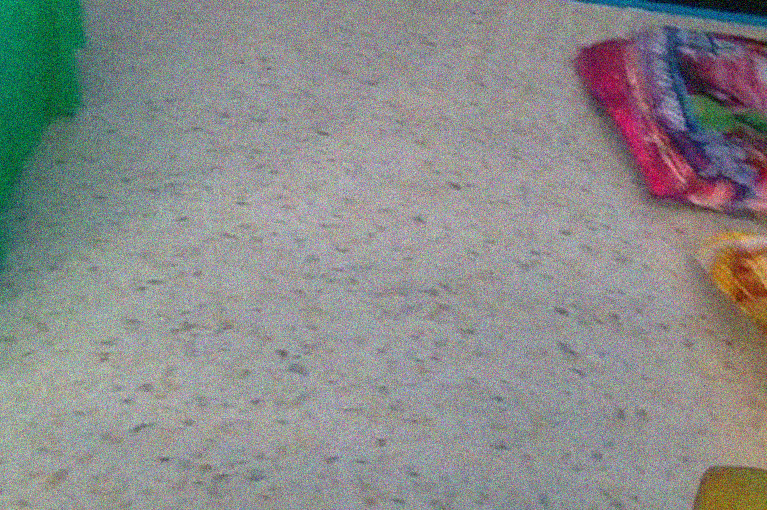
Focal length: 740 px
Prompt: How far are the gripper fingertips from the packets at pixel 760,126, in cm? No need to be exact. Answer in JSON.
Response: {"result_cm": 26}

